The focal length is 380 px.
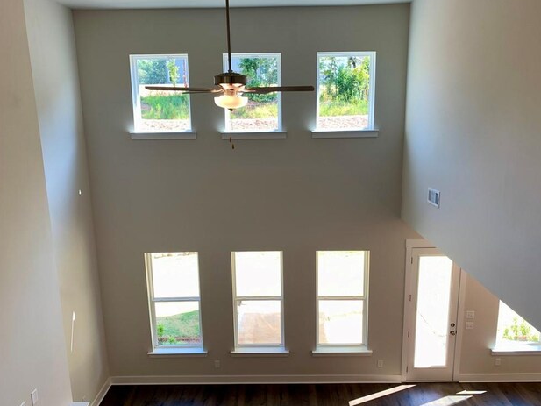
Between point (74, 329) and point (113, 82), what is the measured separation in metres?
3.10

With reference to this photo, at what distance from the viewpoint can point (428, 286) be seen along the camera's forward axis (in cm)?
543

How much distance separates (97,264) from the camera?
209 inches

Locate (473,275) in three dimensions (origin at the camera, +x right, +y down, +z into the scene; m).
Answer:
(1.66, 0.60, 3.09)

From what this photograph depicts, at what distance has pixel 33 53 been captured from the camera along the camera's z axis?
12.8 feet

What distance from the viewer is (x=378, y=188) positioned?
5043 millimetres

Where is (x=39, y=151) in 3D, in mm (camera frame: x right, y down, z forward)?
(-1968, -440, 3235)

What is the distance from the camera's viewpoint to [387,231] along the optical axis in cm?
519

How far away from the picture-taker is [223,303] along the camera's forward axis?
17.9ft

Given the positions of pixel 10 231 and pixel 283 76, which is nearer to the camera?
pixel 10 231

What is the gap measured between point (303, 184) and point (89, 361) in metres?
3.67

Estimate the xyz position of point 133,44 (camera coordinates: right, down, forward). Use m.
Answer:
(-1.71, -1.98, 4.74)

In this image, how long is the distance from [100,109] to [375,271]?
428 centimetres

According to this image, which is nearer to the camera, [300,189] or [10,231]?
[10,231]

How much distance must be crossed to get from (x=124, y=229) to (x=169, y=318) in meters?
1.52

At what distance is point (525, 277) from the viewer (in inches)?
95.3

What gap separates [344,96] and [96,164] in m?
3.39

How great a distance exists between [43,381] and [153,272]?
230 centimetres

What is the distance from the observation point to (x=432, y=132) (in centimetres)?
400

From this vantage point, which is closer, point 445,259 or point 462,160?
point 462,160

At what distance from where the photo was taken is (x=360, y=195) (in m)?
5.07
